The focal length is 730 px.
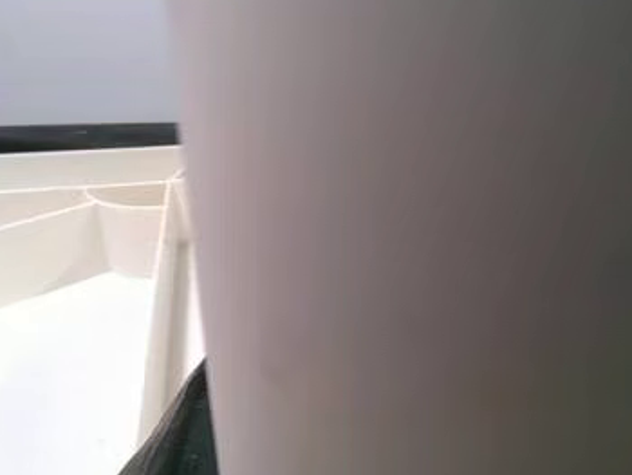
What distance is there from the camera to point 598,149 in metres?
0.045

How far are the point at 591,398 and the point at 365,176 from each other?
23 mm

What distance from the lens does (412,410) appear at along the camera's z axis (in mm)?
54

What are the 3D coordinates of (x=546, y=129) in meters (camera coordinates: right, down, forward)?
(0.015, -0.007, 0.045)

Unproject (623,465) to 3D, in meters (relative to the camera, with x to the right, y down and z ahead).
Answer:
(0.023, 0.017, 0.053)

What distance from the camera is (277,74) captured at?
51 millimetres

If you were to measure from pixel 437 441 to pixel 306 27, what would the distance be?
0.103 feet

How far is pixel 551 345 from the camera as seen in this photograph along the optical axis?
50mm

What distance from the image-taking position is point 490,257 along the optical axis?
0.159 ft

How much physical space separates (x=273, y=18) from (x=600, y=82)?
0.022m

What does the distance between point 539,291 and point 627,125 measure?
12 millimetres

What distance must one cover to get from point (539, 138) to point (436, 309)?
0.54 inches

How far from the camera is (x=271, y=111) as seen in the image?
0.173 feet

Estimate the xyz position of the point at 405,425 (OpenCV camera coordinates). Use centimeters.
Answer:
(0.7, 1.4, 5.5)

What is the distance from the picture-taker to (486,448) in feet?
0.177

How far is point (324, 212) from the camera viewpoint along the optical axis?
0.052 metres

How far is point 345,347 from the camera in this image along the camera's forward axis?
0.179 feet
